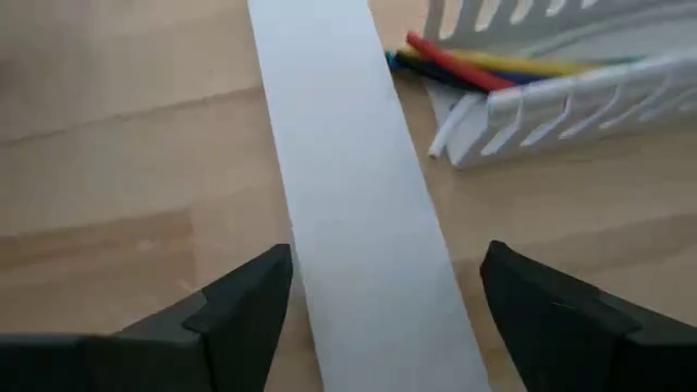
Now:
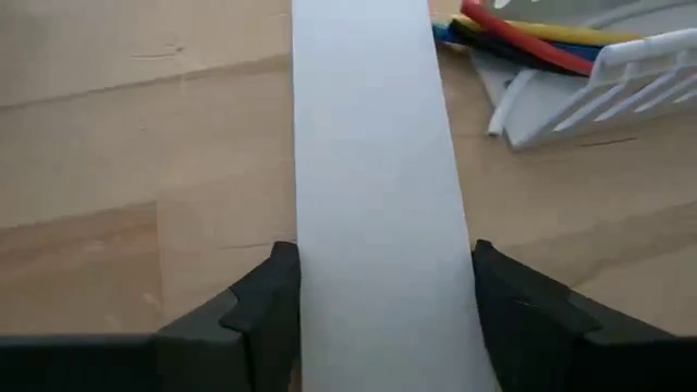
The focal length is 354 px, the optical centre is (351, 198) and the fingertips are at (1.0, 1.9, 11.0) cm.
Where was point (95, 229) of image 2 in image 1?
[141, 230]
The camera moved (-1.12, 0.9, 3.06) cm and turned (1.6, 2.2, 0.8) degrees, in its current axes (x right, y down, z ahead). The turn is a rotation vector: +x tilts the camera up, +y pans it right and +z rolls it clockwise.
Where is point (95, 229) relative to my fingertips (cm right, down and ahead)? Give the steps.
Match in image 1: (141, 230)
Lens distortion: small
Corrected for the turn = (141, 230) rotated by (-1.6, -2.2, -0.8) degrees = (122, 244)
Parallax in x = 122 - 95 = 27 px
Pixels from centre = 122 - 351 = -229 px
Depth = (focal length * move right - pixels from centre * move ahead) / parallax = (354 * (-1.12) - (-229) * 3.06) / 27 = (-396.48 - (-700.74)) / 27 = 304.26 / 27 = 11.3 cm
Right of the camera = (x - centre x) * depth / focal length = (95 - 351) * 11.3 / 354 = -8.2 cm
Down from the camera = (y - centre y) * depth / focal length = (229 - 198) * 11.3 / 354 = 1.0 cm
Offset = (right, down, depth) - fingertips = (-8.2, 1.0, 11.3) - (1.0, 1.9, 11.0) = (-9.2, -0.9, 0.3) cm
Is that point where the fingertips would close? no
